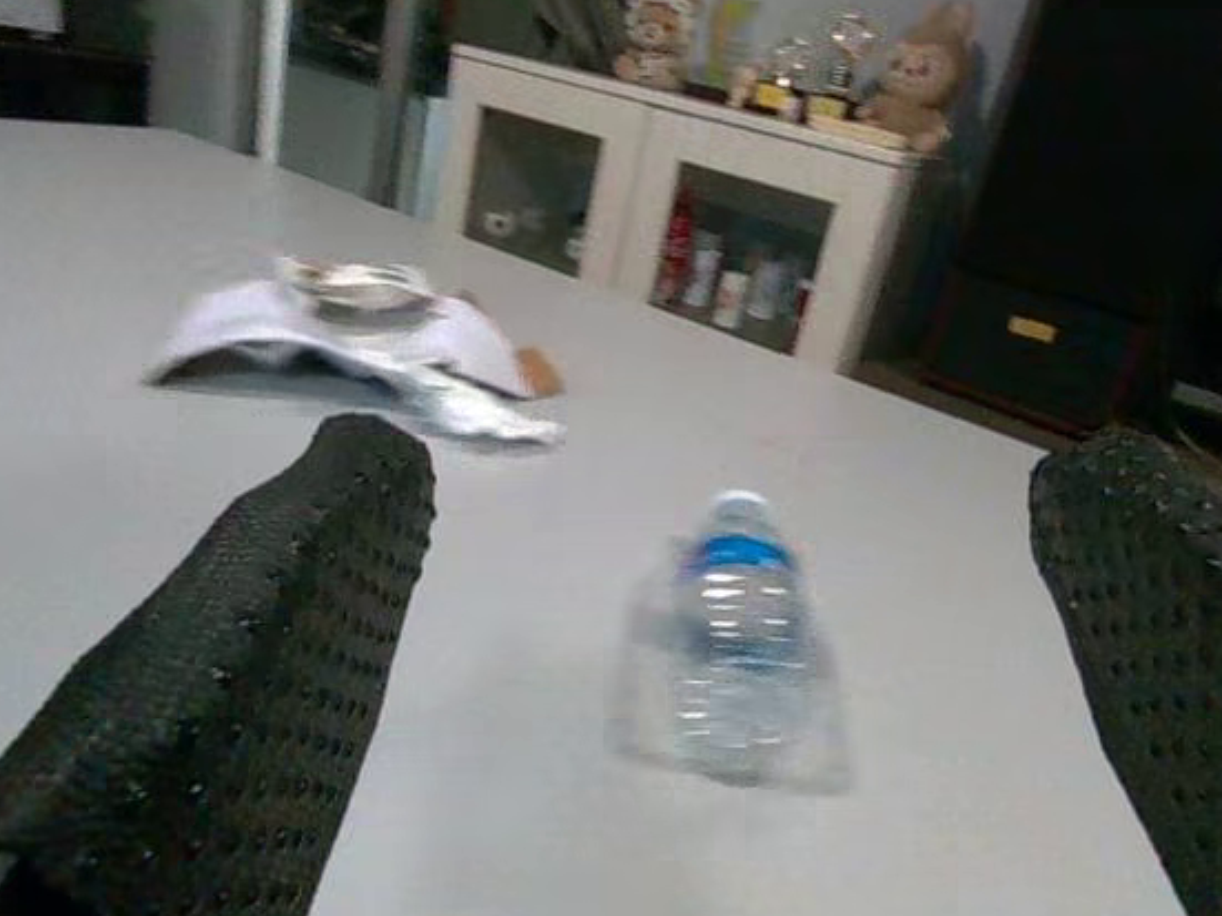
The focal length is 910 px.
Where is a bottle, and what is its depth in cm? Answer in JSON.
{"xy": [741, 608], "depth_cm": 34.0}
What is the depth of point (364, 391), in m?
0.528
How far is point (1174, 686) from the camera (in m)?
0.076
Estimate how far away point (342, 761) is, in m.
0.078
